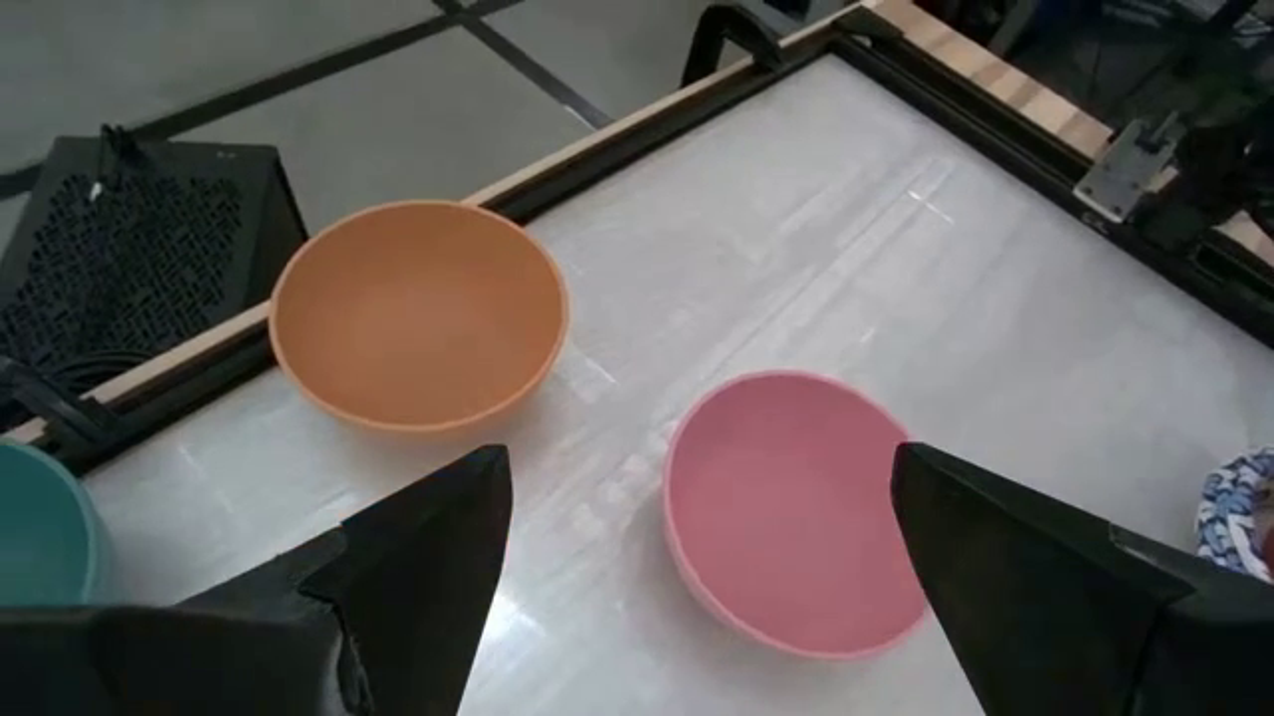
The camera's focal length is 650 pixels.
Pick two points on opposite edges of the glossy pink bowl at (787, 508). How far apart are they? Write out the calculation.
Physical size ≈ 14.4 cm
Edges: (772, 373), (806, 655)
Size in the image = sqrt((806 - 772)^2 + (655 - 373)^2) = 284 px
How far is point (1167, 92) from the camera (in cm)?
203.4
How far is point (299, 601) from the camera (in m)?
0.058
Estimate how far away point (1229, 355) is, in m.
0.553
